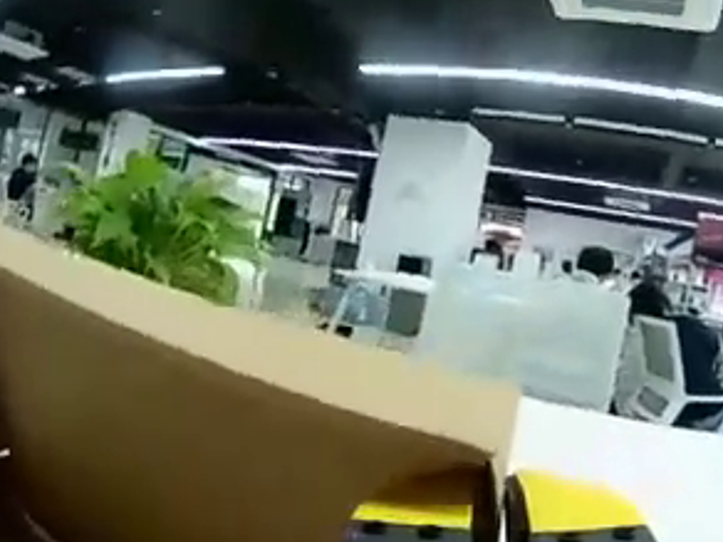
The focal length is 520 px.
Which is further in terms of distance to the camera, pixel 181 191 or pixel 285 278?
pixel 285 278

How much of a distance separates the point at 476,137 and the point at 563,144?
92.7cm

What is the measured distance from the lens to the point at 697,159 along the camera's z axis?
430.7 centimetres

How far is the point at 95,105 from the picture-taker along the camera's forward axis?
5176 millimetres

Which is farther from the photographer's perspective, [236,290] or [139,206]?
[236,290]

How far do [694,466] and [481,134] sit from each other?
16.321ft

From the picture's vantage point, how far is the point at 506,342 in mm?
1108

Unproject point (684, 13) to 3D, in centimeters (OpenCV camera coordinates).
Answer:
(162.2, -135.5, 208.4)

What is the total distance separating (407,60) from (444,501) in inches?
173.06

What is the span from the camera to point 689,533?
1.473 feet

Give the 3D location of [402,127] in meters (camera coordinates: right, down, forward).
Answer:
(0.406, -1.513, 5.363)

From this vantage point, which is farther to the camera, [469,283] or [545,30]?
[545,30]

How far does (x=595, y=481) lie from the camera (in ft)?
1.983

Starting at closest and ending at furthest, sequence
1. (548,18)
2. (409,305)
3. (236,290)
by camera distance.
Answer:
(236,290)
(548,18)
(409,305)

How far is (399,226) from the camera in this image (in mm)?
5400

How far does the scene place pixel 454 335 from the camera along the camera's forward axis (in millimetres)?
1164

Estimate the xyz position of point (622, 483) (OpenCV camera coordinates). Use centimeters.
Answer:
(33.4, 29.6, 59.6)

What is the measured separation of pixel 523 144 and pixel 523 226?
0.843 meters

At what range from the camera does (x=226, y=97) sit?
514.2cm

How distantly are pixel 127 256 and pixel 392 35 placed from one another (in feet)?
11.593

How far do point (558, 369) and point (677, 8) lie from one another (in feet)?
7.284

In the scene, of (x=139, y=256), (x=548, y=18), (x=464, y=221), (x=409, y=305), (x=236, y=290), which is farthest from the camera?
(x=464, y=221)

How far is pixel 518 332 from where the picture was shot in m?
1.105
